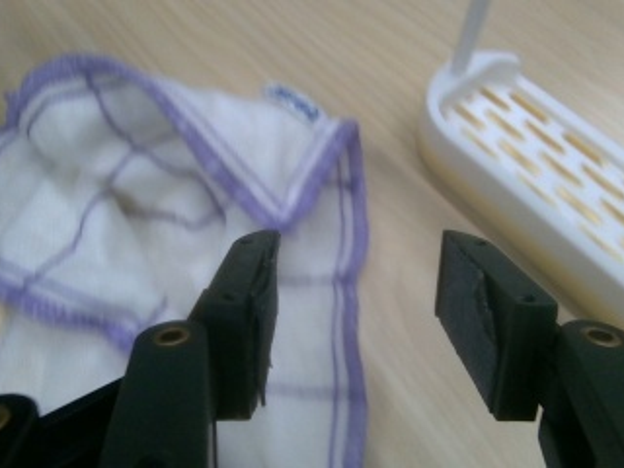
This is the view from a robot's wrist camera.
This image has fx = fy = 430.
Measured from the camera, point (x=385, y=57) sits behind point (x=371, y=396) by 79 mm.
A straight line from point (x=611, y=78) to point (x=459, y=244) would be 206 mm long.
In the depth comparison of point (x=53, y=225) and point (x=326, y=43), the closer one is point (x=53, y=225).
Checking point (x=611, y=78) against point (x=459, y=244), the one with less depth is point (x=459, y=244).
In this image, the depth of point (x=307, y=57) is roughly 231 mm.
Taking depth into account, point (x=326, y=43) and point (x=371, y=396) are 186 mm apart.
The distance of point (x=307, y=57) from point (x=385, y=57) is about 43 mm.
